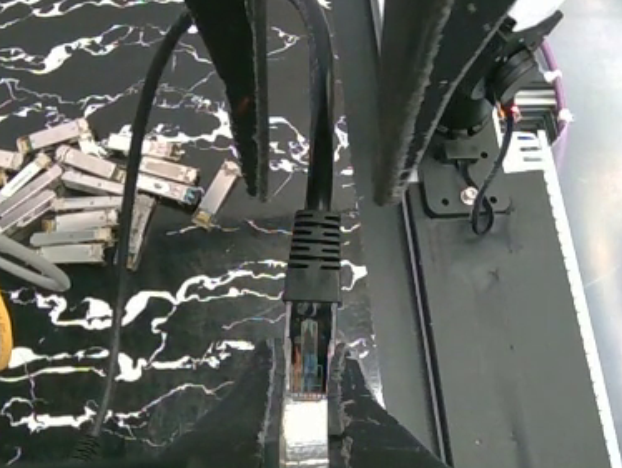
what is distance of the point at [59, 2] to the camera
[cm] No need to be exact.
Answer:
56
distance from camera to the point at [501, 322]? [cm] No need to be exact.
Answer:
49
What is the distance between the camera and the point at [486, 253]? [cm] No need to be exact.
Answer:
51
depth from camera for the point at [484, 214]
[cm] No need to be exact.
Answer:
52
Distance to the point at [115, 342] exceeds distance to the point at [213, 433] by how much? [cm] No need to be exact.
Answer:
36
